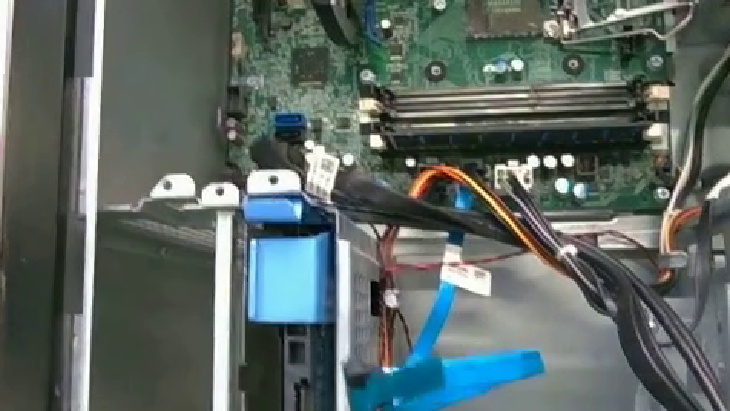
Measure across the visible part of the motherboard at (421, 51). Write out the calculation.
Real size ≈ 24.1 cm
Edge pixels: (230, 51), (666, 51)
Apparent size = 666 − 230 = 436 px
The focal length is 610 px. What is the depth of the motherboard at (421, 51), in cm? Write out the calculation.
Distance from the camera = focal length × real size / apparent size = 610 × 24.1 / 436 = 33.7 cm
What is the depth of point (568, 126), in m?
0.297
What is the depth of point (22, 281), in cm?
18.3
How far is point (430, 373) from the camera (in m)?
0.229
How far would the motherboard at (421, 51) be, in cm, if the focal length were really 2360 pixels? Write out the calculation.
Distance from the camera = focal length × real size / apparent size = 2360 × 24.1 / 436 = 130.4 cm
